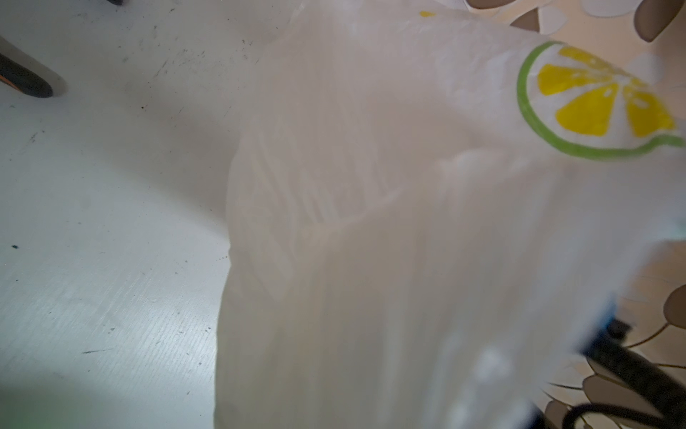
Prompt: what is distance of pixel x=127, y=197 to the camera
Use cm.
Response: It's roughly 18.8 centimeters from the lens.

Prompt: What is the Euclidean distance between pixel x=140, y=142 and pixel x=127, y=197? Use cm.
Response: Roughly 4.2 centimeters.

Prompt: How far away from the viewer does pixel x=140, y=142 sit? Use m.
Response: Depth: 0.192 meters.

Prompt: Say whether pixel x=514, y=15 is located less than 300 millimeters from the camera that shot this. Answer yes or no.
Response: no

